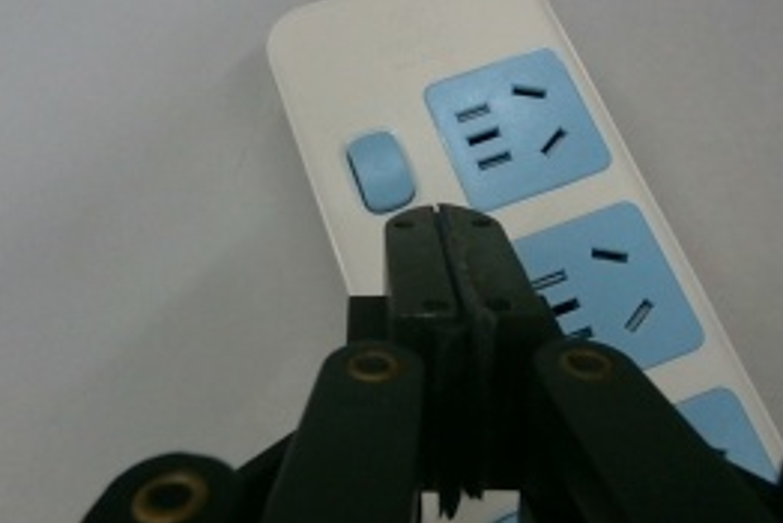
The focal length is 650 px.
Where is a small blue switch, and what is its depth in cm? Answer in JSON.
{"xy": [375, 150], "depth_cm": 14.9}
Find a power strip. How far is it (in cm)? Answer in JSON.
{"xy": [443, 106], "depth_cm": 15.3}
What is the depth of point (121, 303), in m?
0.17
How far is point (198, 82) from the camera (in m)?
0.19
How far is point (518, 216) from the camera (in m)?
0.14
